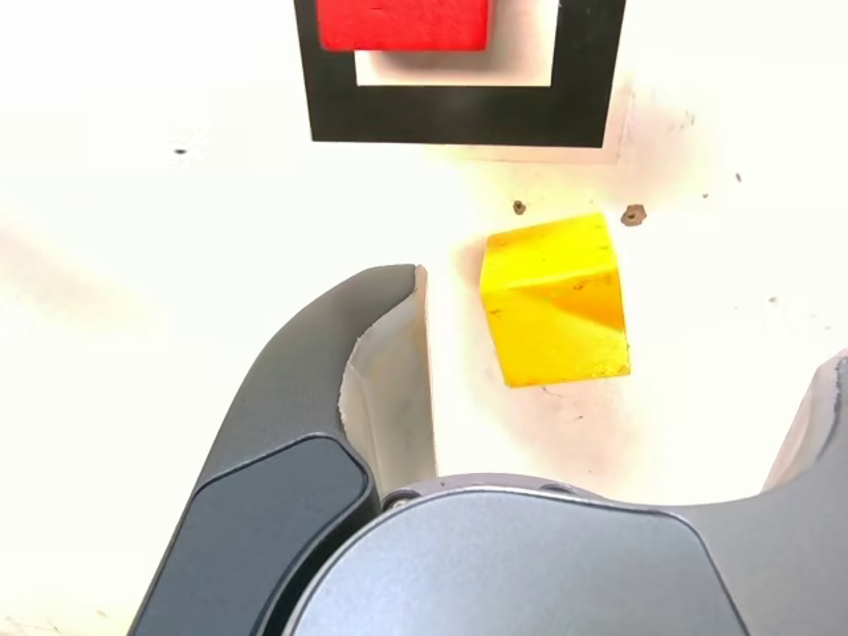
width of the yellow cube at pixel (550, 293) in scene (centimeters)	3.9
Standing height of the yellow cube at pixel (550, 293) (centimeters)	4.0
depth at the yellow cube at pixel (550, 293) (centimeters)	15.3
